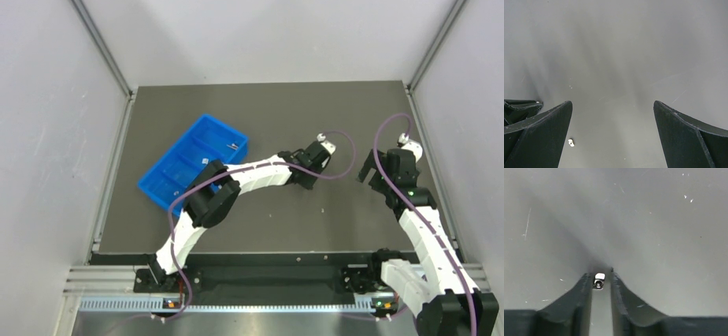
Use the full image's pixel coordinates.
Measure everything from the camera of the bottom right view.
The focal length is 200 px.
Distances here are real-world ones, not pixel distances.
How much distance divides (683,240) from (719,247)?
0.027 meters

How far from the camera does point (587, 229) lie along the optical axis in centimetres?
13.8

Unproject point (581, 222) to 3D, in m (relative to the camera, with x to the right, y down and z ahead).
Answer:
(-0.025, -0.020, 0.136)

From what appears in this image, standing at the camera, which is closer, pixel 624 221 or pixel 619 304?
pixel 619 304

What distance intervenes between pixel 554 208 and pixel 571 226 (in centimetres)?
1.7

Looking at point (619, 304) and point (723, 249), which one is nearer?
point (619, 304)

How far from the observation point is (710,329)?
0.108 feet

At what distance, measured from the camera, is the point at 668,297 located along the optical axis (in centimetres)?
15.6

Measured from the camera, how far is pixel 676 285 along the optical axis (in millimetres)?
154

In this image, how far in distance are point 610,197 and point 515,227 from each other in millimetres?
70

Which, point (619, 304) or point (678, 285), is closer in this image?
point (619, 304)

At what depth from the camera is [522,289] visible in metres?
0.146

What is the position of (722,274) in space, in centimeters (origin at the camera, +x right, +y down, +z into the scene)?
(8.0, 1.7, 15.4)

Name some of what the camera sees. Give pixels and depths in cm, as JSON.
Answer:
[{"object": "tiny silver nut", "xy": [599, 280], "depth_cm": 14.8}]

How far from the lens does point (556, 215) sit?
13.3 cm

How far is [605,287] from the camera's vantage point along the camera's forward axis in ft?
0.494

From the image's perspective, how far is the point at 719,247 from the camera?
0.148 m

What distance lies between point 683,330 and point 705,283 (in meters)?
0.136
